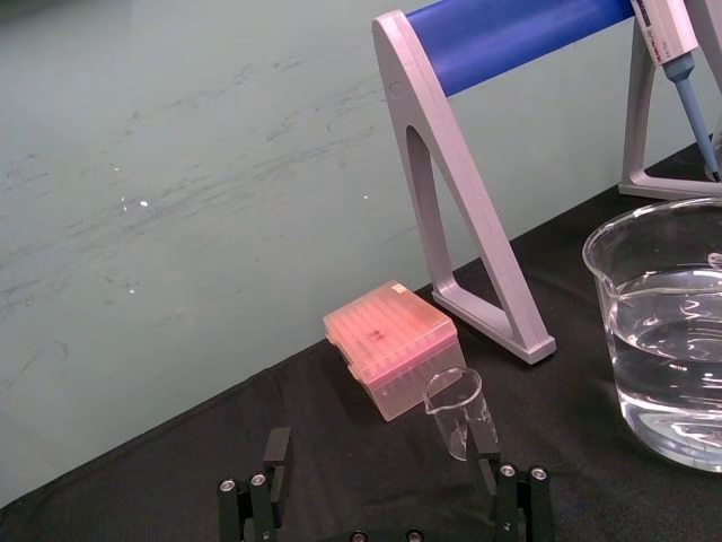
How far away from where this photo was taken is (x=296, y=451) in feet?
1.067

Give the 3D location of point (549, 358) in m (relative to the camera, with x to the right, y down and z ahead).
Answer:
(0.127, 0.060, 0.307)

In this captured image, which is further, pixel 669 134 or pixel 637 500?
pixel 669 134

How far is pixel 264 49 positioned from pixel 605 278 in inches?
20.77

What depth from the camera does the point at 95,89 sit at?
0.525m

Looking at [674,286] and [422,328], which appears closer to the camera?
[674,286]

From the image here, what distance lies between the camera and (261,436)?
0.356 meters

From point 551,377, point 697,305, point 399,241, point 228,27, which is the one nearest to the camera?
point 697,305

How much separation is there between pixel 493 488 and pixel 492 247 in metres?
0.174

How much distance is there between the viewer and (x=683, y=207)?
0.208 meters

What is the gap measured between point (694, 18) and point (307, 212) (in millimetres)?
485

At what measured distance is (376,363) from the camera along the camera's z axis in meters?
0.295

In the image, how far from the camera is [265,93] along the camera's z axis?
591 millimetres

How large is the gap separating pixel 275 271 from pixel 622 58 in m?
0.675

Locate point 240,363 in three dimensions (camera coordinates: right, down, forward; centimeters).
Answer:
(-19.8, 14.7, 71.6)

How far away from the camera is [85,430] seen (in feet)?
2.234

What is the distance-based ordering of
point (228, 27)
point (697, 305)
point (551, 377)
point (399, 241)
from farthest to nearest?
point (399, 241) > point (228, 27) > point (551, 377) > point (697, 305)

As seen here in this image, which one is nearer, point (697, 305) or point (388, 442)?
point (697, 305)

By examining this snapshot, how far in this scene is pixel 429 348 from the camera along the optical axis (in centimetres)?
29.8

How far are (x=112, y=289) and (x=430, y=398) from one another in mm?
533

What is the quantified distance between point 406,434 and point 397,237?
1.495 feet

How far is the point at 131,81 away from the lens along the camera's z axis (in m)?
0.535

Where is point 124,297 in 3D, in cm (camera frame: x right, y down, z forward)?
(-33.7, 3.7, 62.4)
